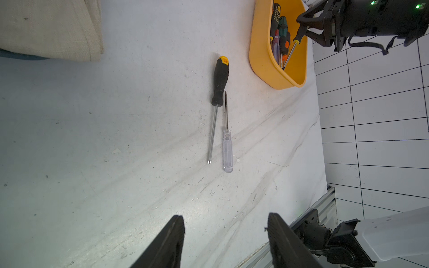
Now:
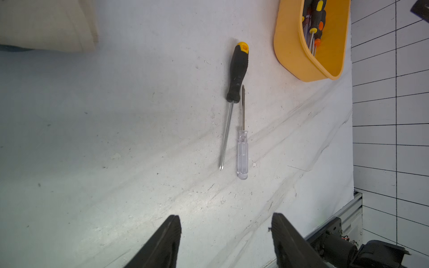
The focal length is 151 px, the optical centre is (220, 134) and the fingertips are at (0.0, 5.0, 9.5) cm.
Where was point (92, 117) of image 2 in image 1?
[95, 117]
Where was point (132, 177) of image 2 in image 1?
[131, 170]
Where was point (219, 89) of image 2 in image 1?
[205, 94]
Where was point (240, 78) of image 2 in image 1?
[223, 86]
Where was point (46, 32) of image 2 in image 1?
[64, 44]
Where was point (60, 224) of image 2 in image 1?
[64, 213]
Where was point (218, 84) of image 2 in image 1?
[204, 91]
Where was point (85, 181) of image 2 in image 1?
[89, 174]
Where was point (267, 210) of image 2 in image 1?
[251, 201]
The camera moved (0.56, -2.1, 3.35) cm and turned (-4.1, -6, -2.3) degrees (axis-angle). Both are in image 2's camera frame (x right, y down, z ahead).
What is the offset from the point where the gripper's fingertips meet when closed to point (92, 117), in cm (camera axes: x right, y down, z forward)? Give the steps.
Same point in image 1: (95, 117)
Lens distortion: small
Corrected for the turn = (95, 117) rotated by (4.1, 6, 2.3) degrees = (119, 103)
Disparity in x = 119 − 92 = 27 px
Pixels from centre = 119 − 220 = -101 px
Depth = (focal length × move right − pixels from centre × move ahead) / disparity = (151 × 0.56 − (-101) × 3.35) / 27 = (84.56 − (-338.35)) / 27 = 422.91 / 27 = 15.7 cm
Right of the camera = (x − centre x) × depth / focal length = (92 − 220) × 15.7 / 151 = -13.3 cm
Down from the camera = (y − centre y) × depth / focal length = (117 − 134) × 15.7 / 151 = -1.8 cm
From the fingertips = (right, down, depth) − fingertips = (-13.3, -1.8, 15.7) − (0.0, 5.0, 9.5) = (-13.3, -6.8, 6.2) cm
Would the fingertips close on that exact spot? no
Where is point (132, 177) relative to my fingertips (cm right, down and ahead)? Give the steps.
Same point in image 1: (131, 170)
Lens distortion: small
Corrected for the turn = (131, 170) rotated by (4.1, 6, 2.3) degrees = (151, 154)
Disparity in y = 154 − 177 = -23 px
Pixels from centre = 154 − 134 = 20 px
Depth = (focal length × move down − pixels from centre × move ahead) / disparity = (151 × (-2.1) − 20 × 3.35) / (-23) = (-317.1 − 67) / (-23) = -384.1 / (-23) = 16.7 cm
Right of the camera ≈ -9.8 cm
Down from the camera ≈ 4.5 cm
From the fingertips = (right, down, depth) − fingertips = (-9.8, 4.5, 16.7) − (0.0, 5.0, 9.5) = (-9.8, -0.5, 7.2) cm
Would the fingertips close on that exact spot? no
